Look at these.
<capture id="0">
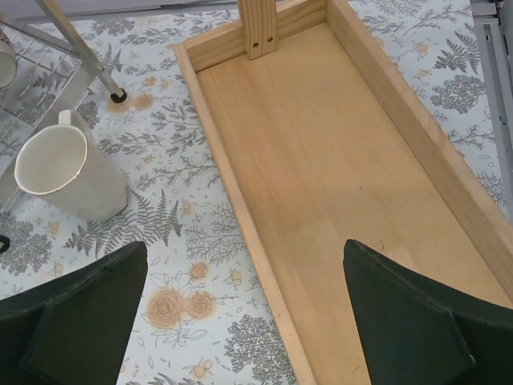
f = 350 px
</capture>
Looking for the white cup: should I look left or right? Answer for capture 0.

left

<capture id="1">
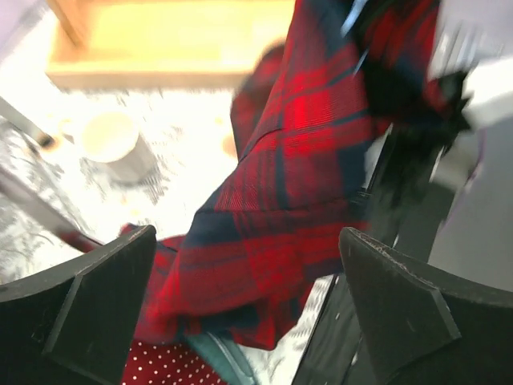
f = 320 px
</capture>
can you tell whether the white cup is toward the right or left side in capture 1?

left

